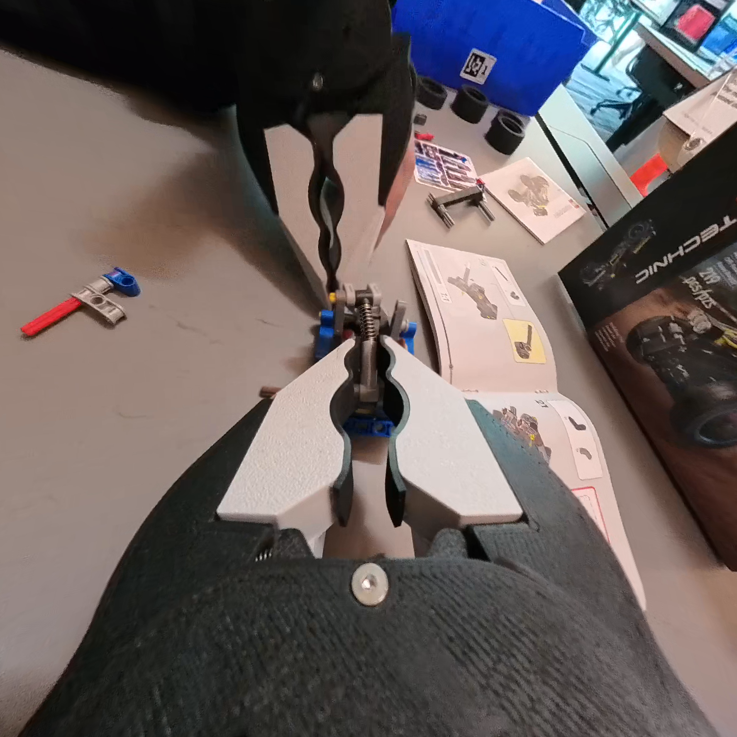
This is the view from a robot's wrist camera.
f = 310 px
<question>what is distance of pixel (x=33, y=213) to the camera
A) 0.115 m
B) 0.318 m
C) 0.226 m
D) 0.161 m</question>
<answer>D</answer>
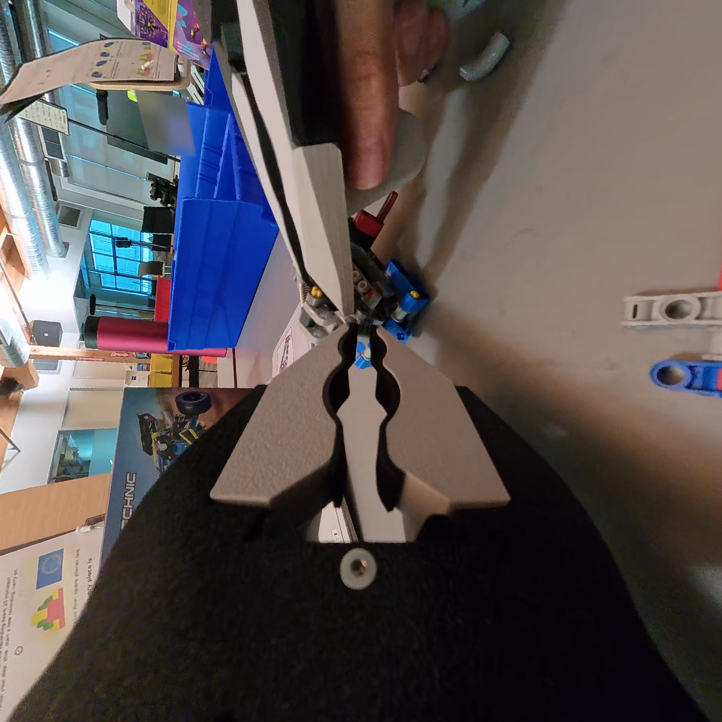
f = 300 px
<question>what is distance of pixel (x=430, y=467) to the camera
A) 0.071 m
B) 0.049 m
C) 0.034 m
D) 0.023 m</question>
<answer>A</answer>
